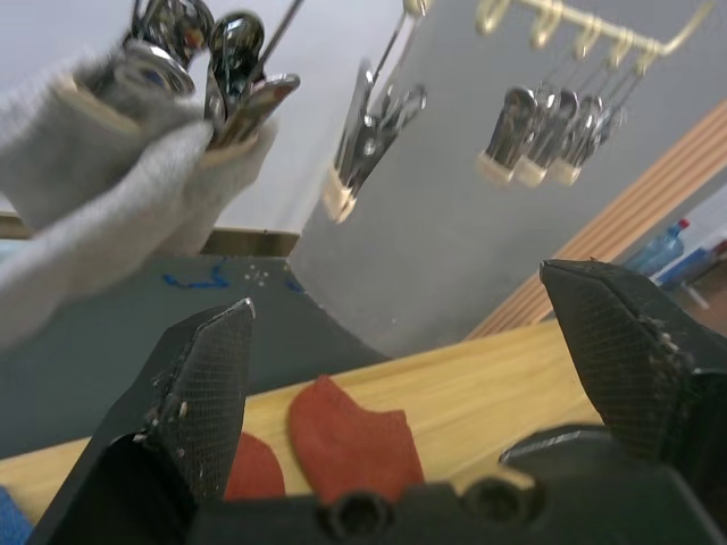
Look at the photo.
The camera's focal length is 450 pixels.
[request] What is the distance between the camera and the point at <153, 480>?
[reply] 62 millimeters.
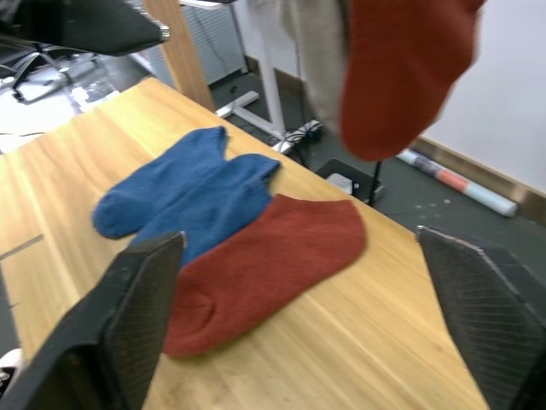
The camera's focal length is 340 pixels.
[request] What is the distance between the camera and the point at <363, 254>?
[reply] 268 millimeters.
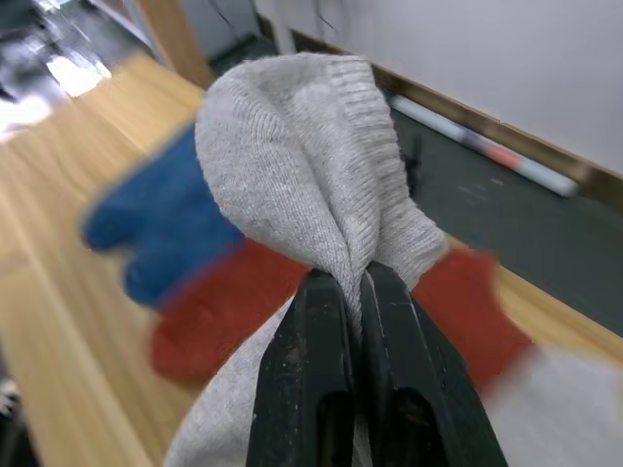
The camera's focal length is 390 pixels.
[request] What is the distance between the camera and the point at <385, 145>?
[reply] 115 millimeters.
